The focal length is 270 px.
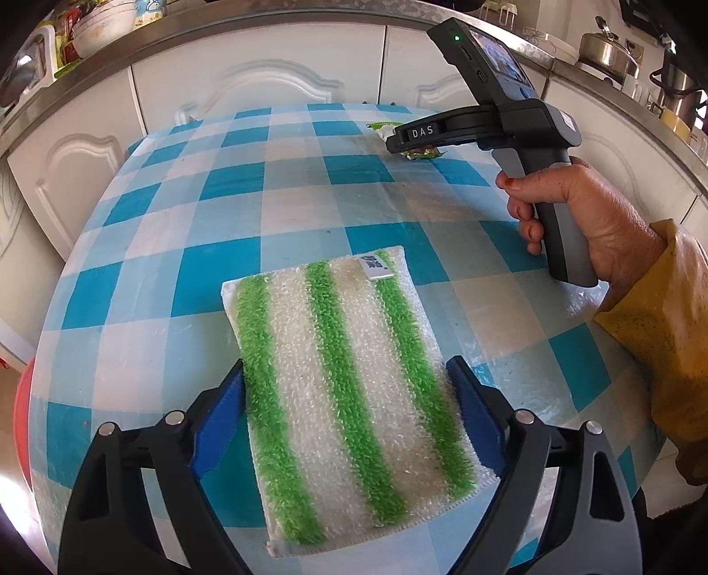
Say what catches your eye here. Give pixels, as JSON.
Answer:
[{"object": "steel worktop", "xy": [265, 13]}]

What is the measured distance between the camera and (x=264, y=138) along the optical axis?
0.270 m

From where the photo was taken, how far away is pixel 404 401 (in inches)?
4.12

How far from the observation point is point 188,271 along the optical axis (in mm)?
151

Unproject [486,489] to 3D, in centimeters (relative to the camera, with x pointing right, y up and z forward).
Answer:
(6.4, -9.4, 9.0)

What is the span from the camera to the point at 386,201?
0.674 feet

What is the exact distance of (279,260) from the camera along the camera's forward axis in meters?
0.161

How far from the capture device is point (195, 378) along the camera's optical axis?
0.113 meters

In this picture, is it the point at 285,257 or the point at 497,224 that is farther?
the point at 497,224

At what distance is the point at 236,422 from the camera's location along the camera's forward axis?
0.089 metres

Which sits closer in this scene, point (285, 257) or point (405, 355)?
point (405, 355)

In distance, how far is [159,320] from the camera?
0.129m

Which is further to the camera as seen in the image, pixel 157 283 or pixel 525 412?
pixel 157 283

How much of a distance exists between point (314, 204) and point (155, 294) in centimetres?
12.9

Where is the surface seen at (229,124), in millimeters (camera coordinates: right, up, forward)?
(-171, 233, 305)

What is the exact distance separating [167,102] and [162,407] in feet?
1.466

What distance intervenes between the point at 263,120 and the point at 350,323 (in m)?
0.333

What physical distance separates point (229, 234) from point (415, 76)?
0.433m
